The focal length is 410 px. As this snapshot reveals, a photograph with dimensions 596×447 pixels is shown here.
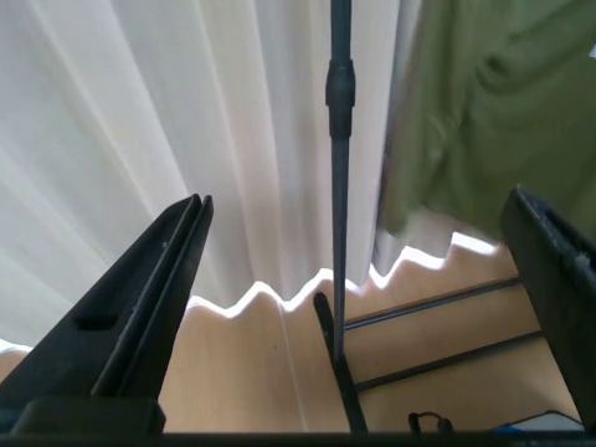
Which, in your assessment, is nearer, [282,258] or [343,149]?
[343,149]

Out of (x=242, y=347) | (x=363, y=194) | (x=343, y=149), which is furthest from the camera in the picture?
(x=242, y=347)

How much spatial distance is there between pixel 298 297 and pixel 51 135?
29.91 inches

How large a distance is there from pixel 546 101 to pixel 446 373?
0.764 m

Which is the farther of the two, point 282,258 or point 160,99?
point 282,258

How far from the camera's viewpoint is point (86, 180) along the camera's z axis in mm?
772

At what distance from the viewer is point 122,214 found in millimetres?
872

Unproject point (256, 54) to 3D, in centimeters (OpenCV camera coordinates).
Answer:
(-6.1, -25.5, 61.8)

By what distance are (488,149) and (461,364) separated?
647 mm

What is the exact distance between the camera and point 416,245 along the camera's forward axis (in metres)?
1.207

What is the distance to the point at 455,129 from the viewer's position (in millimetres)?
703

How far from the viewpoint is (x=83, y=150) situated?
2.401 feet

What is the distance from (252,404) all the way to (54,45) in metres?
0.880

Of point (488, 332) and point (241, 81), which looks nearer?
point (241, 81)

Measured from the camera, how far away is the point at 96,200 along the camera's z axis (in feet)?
2.664

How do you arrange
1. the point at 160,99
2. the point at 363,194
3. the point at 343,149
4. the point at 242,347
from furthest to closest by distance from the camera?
the point at 242,347, the point at 363,194, the point at 160,99, the point at 343,149

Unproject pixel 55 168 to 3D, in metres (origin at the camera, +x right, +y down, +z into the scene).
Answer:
(-0.413, -0.094, 0.721)

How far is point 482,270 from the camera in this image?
121.7 centimetres

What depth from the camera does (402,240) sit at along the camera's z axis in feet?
3.645

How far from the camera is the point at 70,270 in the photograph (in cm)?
94.1

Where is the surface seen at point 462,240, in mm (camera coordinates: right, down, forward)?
(519, 53, 1249)

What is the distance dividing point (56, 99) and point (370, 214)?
2.091ft

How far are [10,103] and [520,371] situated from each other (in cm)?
121.3
